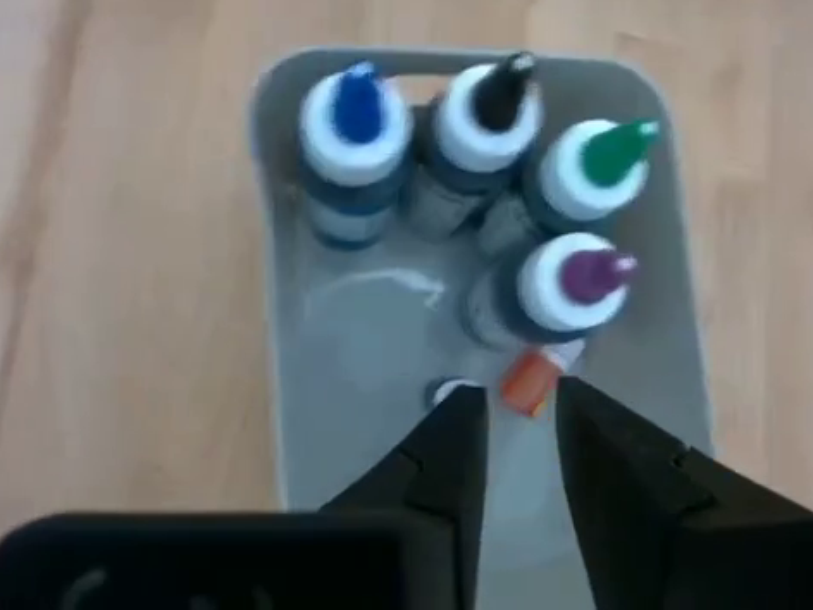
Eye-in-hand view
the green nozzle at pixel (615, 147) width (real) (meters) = 0.011
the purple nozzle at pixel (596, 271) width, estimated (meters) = 0.018
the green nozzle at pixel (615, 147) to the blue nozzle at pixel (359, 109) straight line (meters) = 0.068
